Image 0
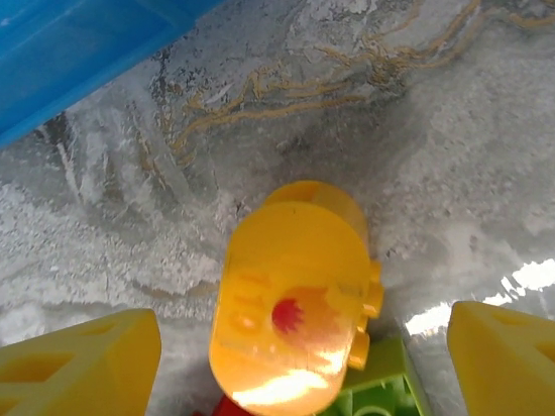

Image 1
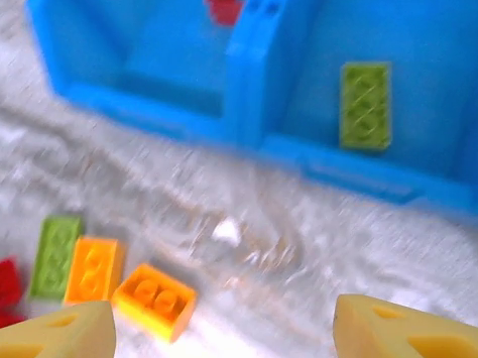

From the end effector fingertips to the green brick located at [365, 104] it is 9 inches.
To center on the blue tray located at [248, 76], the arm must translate right.
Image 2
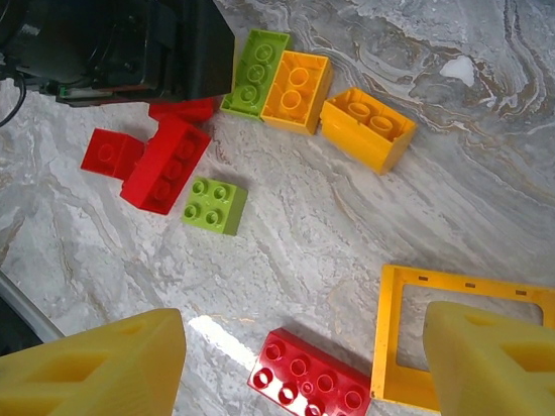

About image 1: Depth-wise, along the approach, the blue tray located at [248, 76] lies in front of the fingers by 6 inches.
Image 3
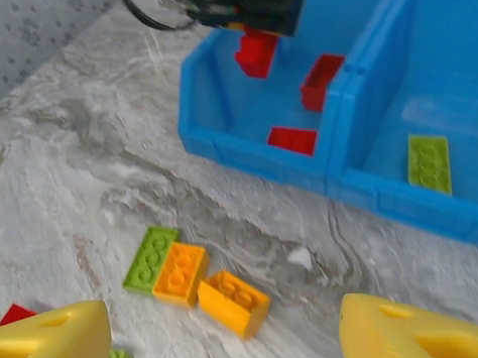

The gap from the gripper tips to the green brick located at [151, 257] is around 11 inches.
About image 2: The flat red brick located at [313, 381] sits 5 inches from the gripper's fingertips.
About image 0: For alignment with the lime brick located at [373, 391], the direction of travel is right.
